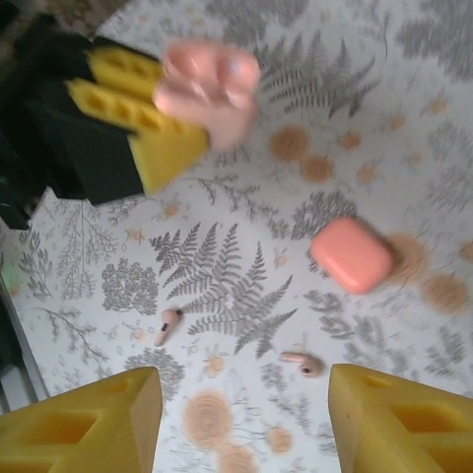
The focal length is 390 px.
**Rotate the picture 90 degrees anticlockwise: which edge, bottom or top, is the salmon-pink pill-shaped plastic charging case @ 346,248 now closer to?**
top

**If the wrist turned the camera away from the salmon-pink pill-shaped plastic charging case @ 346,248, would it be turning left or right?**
left

